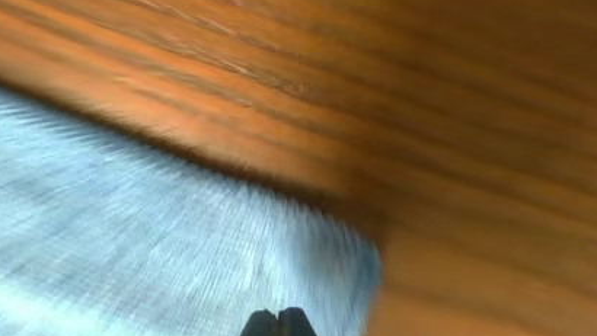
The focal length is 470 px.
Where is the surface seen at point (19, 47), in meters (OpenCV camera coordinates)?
(-0.066, -0.028, 0.107)

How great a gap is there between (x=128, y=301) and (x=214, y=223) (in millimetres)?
33

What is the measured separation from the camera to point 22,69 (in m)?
0.108

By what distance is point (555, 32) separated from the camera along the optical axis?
10.5cm

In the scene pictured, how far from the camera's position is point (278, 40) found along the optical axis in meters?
0.106

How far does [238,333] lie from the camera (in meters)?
0.124

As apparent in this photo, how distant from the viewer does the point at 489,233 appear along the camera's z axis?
11.8 centimetres

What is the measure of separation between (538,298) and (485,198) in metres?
0.031

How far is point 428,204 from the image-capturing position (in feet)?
0.380

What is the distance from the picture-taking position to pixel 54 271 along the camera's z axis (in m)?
0.121

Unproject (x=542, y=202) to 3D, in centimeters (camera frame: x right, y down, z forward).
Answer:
(5.8, 0.8, 11.5)

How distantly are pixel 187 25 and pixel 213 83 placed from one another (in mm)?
14

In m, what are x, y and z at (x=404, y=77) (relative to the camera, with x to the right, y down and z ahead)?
(0.024, -0.020, 0.108)

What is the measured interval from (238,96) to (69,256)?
62 millimetres

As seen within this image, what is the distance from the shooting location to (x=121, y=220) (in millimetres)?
117

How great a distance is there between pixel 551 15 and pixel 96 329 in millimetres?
135

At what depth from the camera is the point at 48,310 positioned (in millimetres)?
124

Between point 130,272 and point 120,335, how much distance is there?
1.9 cm
